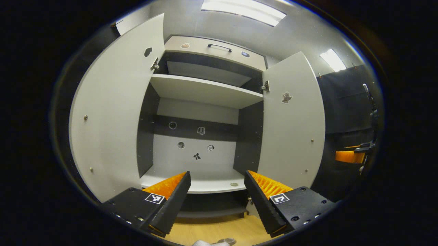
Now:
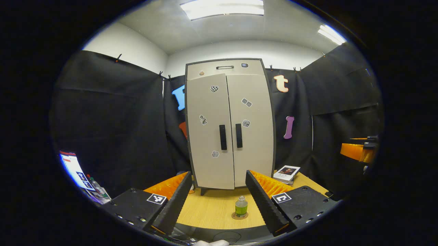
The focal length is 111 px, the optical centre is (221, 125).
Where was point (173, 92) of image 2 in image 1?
hidden
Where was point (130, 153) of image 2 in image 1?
out of view
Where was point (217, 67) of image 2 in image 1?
[209, 45]
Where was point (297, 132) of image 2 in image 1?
hidden
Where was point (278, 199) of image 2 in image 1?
on the gripper
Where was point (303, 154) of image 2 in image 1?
hidden
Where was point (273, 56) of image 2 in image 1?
hidden
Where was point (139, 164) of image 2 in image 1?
out of view
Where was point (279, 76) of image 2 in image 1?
hidden
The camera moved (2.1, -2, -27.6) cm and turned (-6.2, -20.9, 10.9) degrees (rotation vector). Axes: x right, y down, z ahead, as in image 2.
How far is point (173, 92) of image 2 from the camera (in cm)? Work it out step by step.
Same point in image 1: hidden, so can't triangulate
Estimated depth ~ 125.7 cm
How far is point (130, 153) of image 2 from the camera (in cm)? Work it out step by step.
Same point in image 1: out of view, so can't triangulate
Estimated depth ~ 69.3 cm
